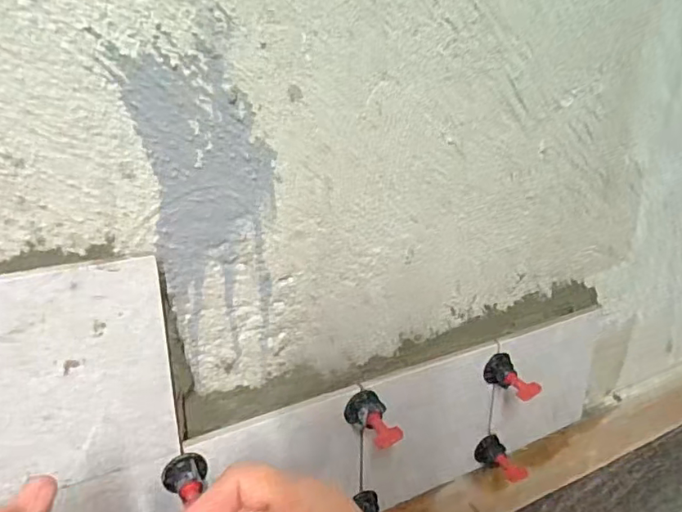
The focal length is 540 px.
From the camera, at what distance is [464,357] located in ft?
1.642

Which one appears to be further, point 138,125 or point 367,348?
point 367,348

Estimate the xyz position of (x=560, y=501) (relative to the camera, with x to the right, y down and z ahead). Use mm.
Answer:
(295, 330, 721)

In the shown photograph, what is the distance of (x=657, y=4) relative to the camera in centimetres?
48.0

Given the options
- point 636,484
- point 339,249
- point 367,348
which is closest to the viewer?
point 339,249

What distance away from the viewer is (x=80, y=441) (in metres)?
0.341

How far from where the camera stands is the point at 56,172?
304 mm

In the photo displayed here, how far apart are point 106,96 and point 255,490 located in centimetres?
22.7

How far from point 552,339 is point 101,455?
434 millimetres

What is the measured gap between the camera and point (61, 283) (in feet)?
0.998

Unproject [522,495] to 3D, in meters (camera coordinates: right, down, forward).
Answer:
(0.214, 0.282, 0.634)

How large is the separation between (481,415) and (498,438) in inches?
1.77

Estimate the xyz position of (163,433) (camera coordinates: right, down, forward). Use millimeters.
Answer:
(-122, 122, 370)

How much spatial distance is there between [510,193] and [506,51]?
121 millimetres

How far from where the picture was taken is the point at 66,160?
0.997 ft

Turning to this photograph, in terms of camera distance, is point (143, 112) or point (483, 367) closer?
point (143, 112)

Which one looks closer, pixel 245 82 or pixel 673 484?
pixel 245 82

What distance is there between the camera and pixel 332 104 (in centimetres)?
36.9

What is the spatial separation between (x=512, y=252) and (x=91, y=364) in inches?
14.56

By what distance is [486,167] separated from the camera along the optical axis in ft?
1.496

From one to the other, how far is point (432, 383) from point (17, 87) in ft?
1.255

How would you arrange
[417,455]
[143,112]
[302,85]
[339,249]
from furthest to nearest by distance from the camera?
[417,455] → [339,249] → [302,85] → [143,112]

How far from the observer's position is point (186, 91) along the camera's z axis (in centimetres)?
32.2
